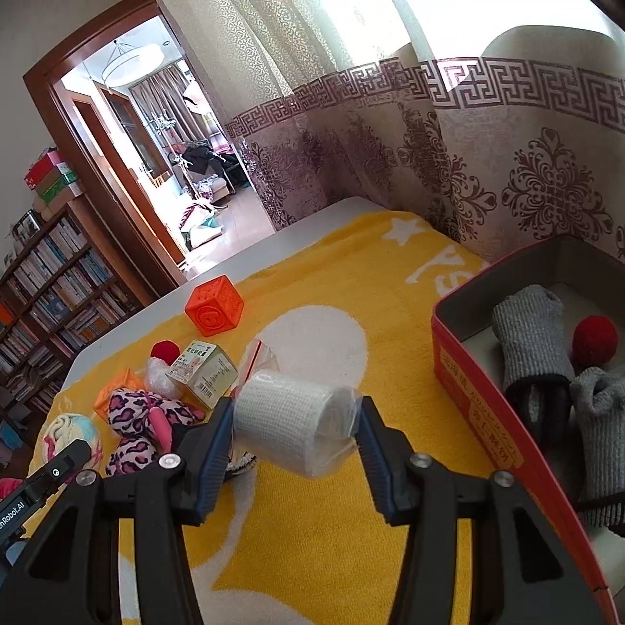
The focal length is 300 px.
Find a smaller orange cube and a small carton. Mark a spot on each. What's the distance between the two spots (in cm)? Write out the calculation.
Smaller orange cube: at (216, 305), depth ≈ 35.5 cm
Small carton: at (202, 368), depth ≈ 27.0 cm
Difference in the image plane ≈ 6.7 cm
Depth difference = 35.5 - 27.0 = 8.5 cm
Total distance = √(difference in the image plane² + depth difference²) = √(6.7² + 8.5²) = 10.8 cm
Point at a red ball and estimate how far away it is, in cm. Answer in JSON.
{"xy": [165, 350], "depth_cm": 34.9}
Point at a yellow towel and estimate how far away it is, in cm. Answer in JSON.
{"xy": [343, 311], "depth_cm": 30.8}
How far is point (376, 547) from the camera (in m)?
0.14
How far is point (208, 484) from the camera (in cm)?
7.4
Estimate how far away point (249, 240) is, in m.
2.55
